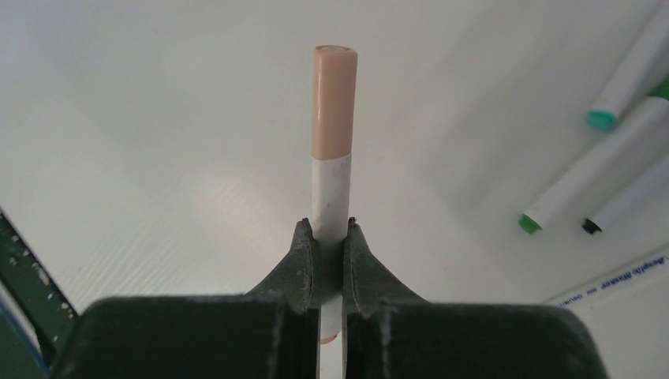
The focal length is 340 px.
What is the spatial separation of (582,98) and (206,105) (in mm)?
241

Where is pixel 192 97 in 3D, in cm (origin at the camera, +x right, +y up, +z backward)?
(-10.9, 6.9, -25.3)

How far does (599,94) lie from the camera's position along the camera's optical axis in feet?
0.60

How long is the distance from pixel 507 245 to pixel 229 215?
0.19 meters

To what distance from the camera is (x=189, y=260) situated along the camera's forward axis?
0.860 feet

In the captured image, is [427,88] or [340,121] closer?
[340,121]

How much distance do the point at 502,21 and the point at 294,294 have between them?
0.20m

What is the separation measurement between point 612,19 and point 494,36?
2.31 inches

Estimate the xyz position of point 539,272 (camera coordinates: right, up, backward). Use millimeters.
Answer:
(118, -48, -198)

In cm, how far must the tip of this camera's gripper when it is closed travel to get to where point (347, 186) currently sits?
4.4

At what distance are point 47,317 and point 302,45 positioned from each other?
32.9 centimetres

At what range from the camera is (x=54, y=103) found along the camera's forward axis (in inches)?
11.39

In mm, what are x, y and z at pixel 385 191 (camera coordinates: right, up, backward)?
(31, -1, -219)

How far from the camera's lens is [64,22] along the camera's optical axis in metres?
0.28

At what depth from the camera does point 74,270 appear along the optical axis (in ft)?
0.97

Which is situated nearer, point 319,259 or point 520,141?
point 319,259

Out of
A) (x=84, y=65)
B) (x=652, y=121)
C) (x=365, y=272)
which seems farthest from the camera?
(x=84, y=65)

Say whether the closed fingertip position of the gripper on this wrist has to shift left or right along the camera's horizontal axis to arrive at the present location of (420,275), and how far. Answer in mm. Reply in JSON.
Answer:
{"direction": "right", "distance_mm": 55}

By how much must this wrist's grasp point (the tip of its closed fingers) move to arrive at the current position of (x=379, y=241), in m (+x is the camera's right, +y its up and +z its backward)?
(0.029, -0.017, -0.072)

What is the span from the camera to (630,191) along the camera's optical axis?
180 mm

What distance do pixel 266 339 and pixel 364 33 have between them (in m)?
0.22

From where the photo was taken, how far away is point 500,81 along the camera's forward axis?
197 mm

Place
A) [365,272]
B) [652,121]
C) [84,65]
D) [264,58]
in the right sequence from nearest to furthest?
[365,272], [652,121], [264,58], [84,65]

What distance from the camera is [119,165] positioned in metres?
0.27

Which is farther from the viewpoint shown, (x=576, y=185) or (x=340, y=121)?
(x=576, y=185)

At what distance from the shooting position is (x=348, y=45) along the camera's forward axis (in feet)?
0.72

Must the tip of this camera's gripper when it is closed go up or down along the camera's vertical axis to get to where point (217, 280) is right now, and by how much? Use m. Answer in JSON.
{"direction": "down", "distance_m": 0.052}
